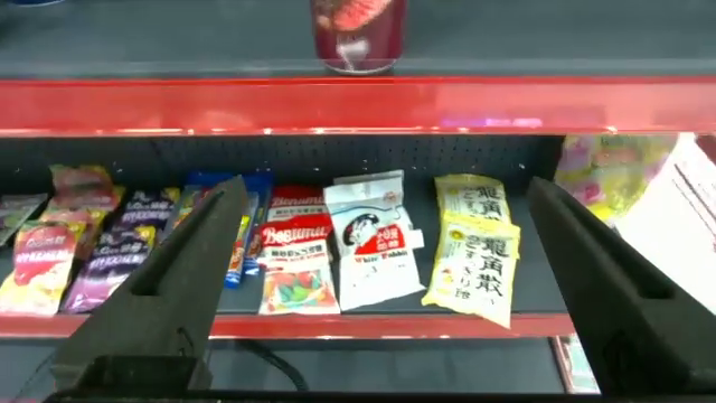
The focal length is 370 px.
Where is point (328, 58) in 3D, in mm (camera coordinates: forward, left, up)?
(256, 19, 100)

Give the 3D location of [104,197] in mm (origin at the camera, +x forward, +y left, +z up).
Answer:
(723, 494, 10)

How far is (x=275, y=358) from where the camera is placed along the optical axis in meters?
0.91

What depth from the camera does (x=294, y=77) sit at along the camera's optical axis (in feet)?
0.85

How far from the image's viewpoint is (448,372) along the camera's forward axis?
888 millimetres

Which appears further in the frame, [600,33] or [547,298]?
[547,298]

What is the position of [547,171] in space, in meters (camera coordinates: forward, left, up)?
(0.711, -0.370, 0.060)

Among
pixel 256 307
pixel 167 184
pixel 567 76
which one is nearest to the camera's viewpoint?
pixel 567 76

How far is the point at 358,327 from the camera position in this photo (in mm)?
583

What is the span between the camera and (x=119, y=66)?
10.79 inches

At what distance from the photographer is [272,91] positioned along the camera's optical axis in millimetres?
259

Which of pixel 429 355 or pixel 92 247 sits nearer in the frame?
pixel 92 247

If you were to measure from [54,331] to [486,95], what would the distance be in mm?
732

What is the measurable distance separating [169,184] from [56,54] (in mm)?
494

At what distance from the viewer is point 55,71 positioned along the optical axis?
0.27m

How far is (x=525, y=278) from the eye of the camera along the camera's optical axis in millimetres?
621

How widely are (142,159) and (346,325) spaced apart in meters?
0.51

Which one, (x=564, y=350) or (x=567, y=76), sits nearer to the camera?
(x=567, y=76)

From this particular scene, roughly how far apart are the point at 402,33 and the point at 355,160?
47.3cm

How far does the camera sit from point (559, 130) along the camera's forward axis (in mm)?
273

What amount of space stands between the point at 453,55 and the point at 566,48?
0.287 feet

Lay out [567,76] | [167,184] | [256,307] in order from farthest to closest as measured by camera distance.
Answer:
1. [167,184]
2. [256,307]
3. [567,76]

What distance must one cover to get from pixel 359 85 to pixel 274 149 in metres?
0.47
